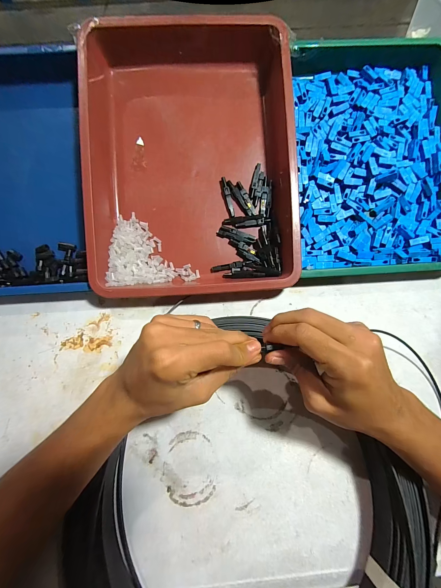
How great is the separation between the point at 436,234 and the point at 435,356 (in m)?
0.170

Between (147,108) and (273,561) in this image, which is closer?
(273,561)

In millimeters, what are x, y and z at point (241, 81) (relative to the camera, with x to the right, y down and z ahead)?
(31, -310, 361)

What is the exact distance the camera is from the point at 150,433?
0.275m

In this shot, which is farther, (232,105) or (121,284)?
(232,105)

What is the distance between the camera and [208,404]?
28.7cm

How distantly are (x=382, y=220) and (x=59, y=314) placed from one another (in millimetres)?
468

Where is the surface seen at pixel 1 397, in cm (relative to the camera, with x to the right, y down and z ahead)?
(-25.6, 12.1, 28.9)

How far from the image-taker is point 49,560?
22.1cm

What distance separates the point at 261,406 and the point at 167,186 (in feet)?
1.058

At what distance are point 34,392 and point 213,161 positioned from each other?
14.93 inches

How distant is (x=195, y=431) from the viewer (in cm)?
27.6

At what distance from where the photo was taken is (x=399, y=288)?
348 mm

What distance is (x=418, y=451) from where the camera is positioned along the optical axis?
0.193m

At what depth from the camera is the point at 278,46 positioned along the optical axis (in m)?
0.318

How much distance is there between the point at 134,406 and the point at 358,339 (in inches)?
7.05

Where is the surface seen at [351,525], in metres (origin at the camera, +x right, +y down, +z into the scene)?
(0.127, 0.223, 0.239)

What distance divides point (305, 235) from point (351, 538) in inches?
13.14

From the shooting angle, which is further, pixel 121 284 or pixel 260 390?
pixel 121 284

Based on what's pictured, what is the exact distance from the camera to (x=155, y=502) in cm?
24.8

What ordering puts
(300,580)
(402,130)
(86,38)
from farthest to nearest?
(402,130), (86,38), (300,580)

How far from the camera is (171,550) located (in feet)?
0.760

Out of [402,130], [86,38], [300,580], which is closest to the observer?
[300,580]
